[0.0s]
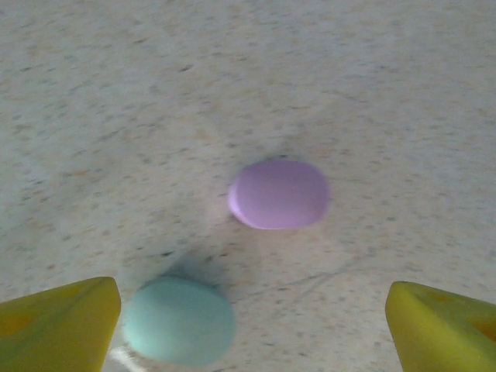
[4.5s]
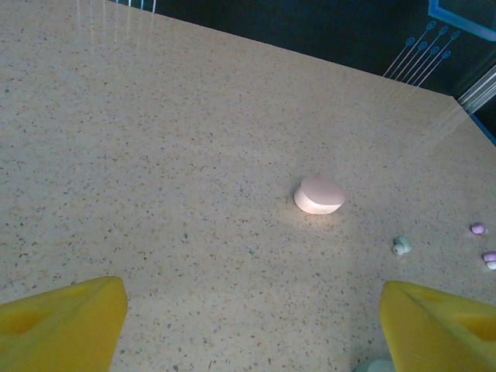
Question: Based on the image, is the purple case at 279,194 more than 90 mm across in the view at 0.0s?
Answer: no

